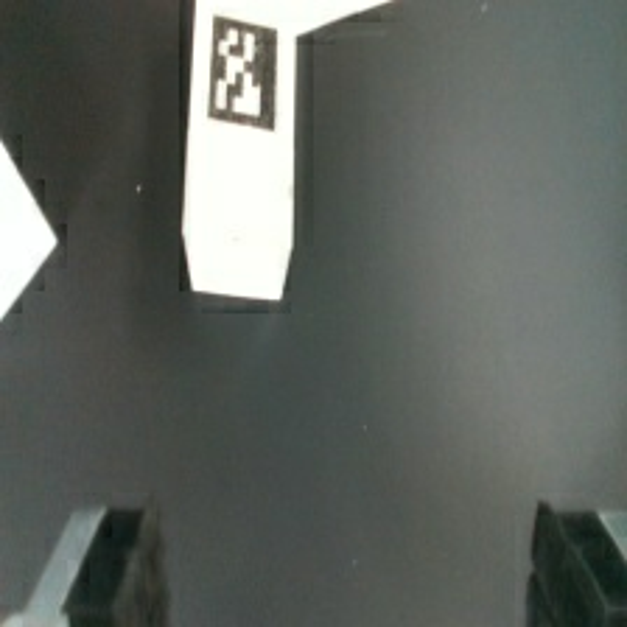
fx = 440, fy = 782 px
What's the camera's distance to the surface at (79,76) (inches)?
Approx. 6.1 inches.
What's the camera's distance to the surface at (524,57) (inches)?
Approx. 7.5 inches.
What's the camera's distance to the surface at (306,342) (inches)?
Approx. 6.1 inches.
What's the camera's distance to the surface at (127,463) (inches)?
Approx. 5.4 inches.
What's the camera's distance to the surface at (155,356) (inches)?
Approx. 5.7 inches.
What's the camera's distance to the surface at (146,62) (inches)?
Approx. 6.3 inches.
